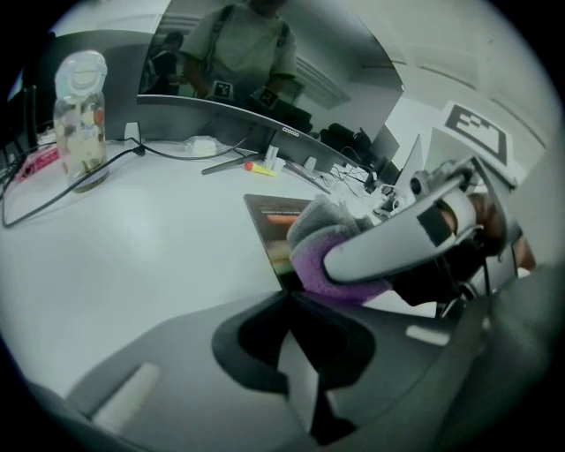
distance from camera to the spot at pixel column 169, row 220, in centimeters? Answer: The spot at pixel column 169, row 220 sits about 11.8 centimeters away.
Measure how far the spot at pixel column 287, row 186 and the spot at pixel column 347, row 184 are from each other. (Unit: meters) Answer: It comes to 0.434 meters.
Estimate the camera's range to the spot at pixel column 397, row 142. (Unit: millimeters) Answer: 788 millimeters, roughly.
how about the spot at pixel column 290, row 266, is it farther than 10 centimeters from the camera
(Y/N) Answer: Y.
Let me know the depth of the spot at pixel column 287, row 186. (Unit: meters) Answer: Depth: 0.296 meters.
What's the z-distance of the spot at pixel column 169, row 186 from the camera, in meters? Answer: I'd say 0.151 meters.
